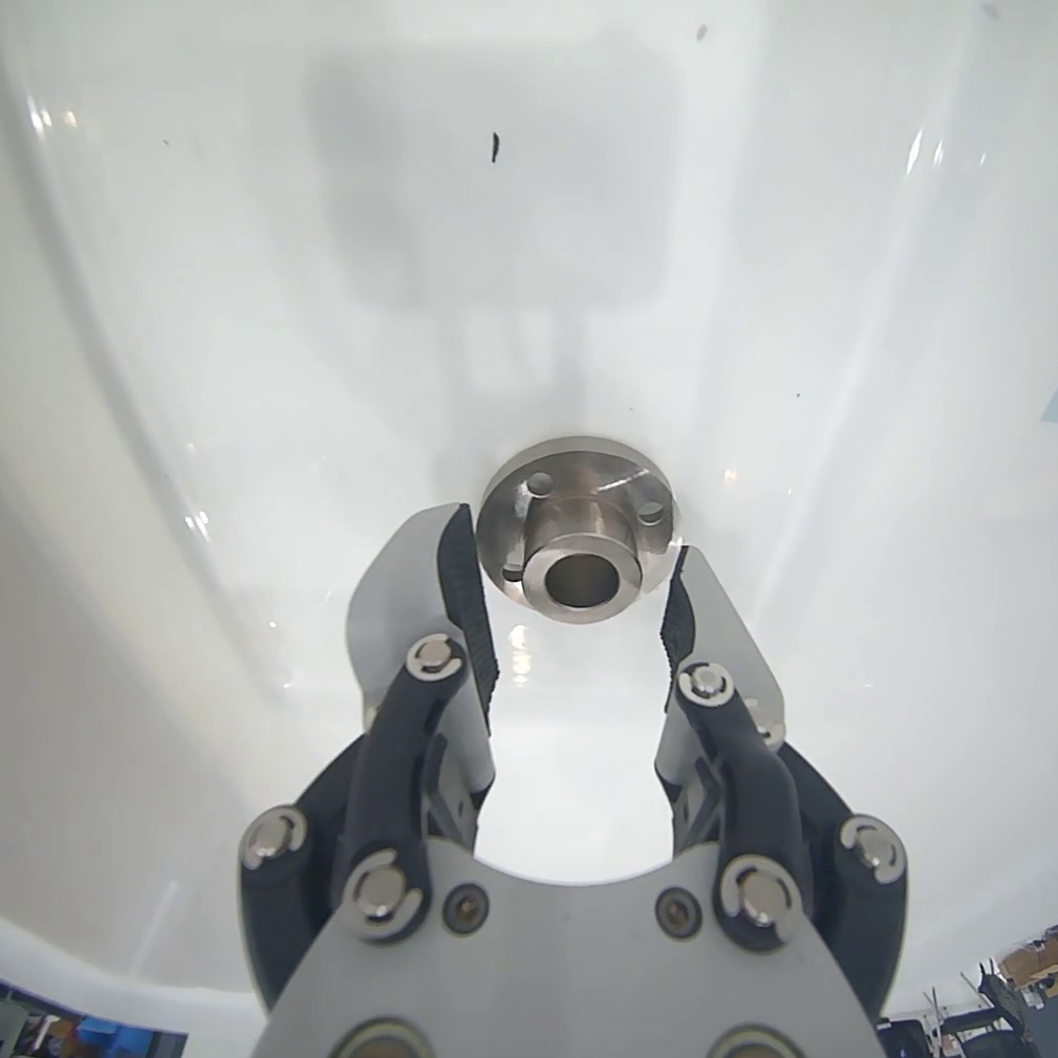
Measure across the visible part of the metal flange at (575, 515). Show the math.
Physical span ≈ 4.8 cm
Opposite edges: (569, 437), (584, 624)
Span in pixels = √((584 − 569)² + (624 − 437)²) = 188 px
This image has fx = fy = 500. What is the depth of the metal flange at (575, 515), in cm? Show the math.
Distance = focal length × physical span / span in pixels = 500 × 4.8 / 188 = 12.8 cm
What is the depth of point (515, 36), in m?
0.080
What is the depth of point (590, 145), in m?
0.090
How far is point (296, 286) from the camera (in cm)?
10.2
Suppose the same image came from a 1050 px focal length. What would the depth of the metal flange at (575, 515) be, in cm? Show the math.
Distance = focal length × physical span / span in pixels = 1050 × 4.8 / 188 = 26.8 cm
